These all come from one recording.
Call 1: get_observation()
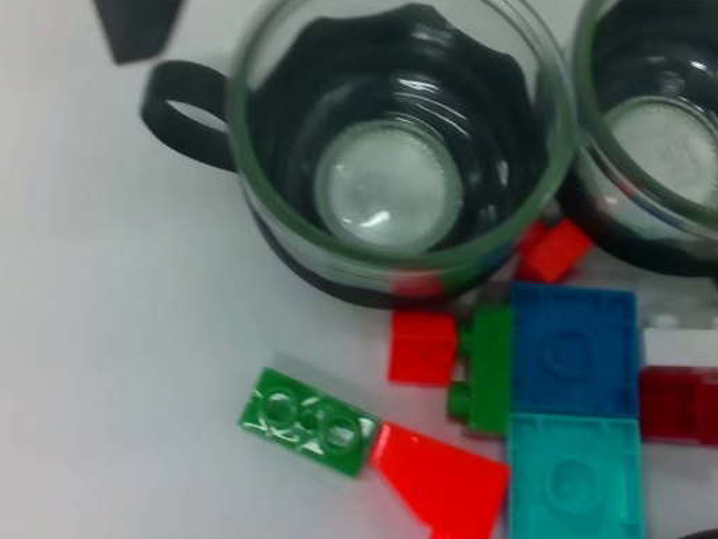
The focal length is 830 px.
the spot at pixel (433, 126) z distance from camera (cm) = 23
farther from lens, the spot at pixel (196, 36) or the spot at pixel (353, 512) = spot at pixel (196, 36)
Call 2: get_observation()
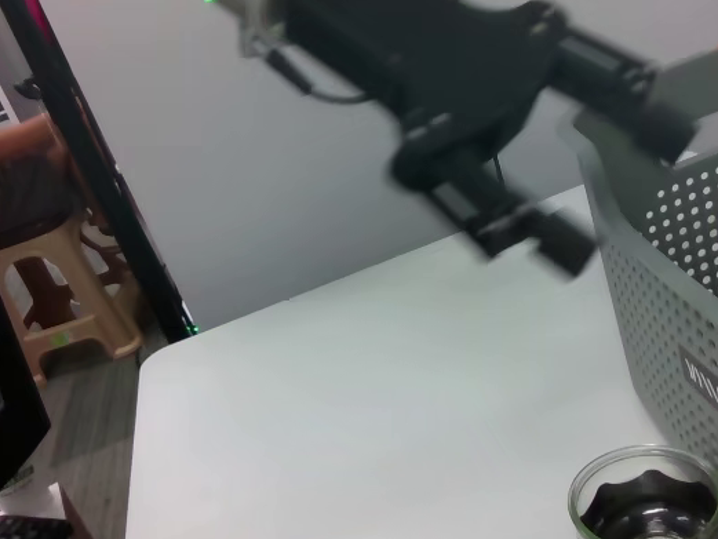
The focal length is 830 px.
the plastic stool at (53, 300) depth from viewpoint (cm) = 272
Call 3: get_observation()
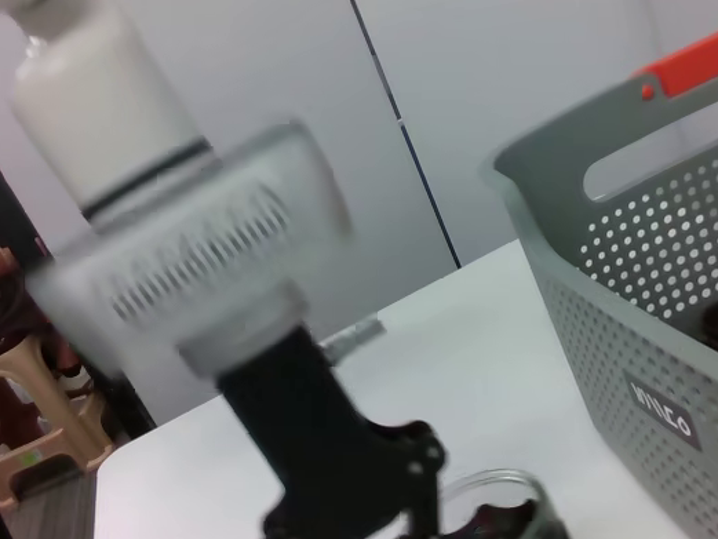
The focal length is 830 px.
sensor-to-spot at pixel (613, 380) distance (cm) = 41
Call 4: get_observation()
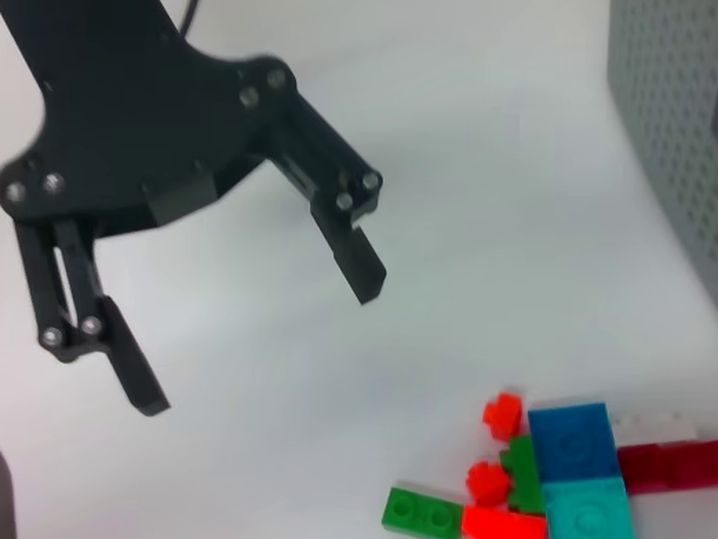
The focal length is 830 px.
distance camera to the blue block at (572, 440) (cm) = 33
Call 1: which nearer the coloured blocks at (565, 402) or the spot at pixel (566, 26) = coloured blocks at (565, 402)
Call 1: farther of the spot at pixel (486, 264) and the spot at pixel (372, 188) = spot at pixel (372, 188)
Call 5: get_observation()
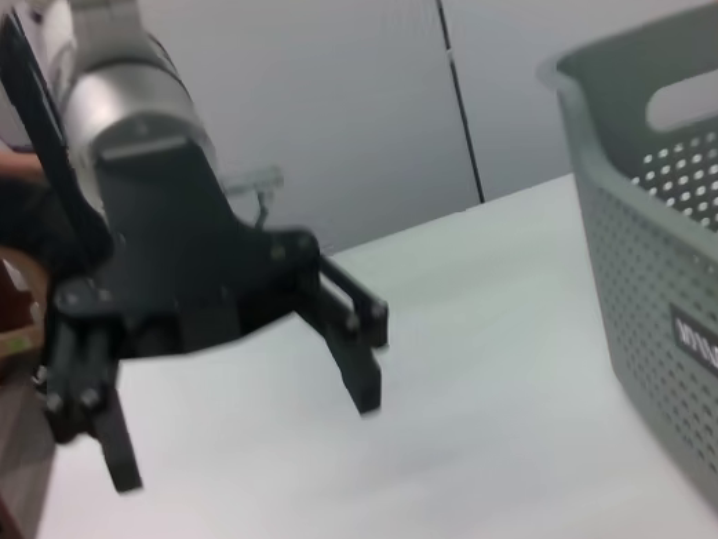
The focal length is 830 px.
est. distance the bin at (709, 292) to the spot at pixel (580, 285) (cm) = 30
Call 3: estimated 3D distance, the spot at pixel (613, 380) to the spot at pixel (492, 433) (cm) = 18
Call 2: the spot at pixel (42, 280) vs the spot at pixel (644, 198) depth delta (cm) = 217
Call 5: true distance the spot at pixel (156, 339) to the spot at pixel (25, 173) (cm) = 206
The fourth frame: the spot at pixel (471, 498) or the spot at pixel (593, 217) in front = spot at pixel (471, 498)
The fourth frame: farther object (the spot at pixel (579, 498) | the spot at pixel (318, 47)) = spot at pixel (318, 47)
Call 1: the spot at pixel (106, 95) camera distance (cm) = 23
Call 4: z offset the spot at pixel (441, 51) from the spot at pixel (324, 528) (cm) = 12
